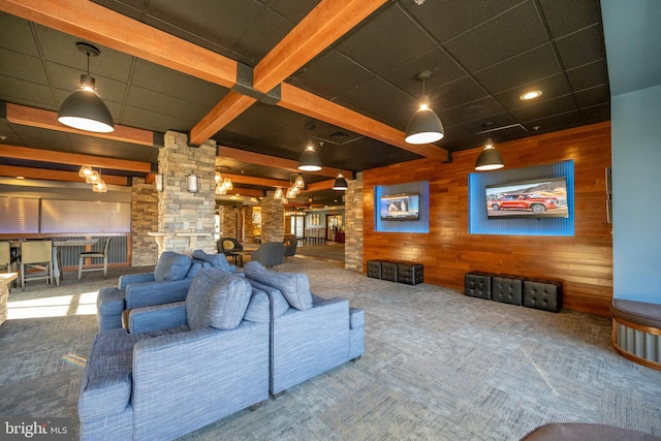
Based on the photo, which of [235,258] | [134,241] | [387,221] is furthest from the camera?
[235,258]

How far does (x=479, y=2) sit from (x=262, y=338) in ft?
9.56

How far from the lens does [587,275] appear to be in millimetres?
4395

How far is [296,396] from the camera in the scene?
7.04 ft

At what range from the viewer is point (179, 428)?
166 centimetres

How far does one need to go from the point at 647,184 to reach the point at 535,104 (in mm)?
1518

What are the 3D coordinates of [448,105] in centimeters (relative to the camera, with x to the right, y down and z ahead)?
(160, -155, 377)

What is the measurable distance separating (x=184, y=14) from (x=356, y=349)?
10.5ft

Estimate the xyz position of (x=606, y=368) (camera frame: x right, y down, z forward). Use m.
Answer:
(2.58, 1.38, 2.60)

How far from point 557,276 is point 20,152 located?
10.6 metres

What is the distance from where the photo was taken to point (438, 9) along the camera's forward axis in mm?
2096

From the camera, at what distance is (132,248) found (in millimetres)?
8992

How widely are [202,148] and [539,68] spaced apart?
4.97m

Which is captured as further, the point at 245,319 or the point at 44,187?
the point at 44,187

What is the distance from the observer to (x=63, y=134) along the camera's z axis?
5.06 metres

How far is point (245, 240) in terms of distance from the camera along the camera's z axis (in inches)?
738

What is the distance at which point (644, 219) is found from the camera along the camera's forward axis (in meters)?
3.04

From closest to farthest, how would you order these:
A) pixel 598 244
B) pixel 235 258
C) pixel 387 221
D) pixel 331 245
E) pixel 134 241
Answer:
pixel 598 244
pixel 387 221
pixel 134 241
pixel 235 258
pixel 331 245

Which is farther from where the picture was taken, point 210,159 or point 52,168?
point 52,168

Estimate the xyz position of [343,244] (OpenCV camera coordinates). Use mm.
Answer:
(861, 1584, 18562)

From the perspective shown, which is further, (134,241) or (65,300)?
(134,241)

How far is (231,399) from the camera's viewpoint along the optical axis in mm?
1863

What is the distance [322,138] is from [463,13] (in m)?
3.29
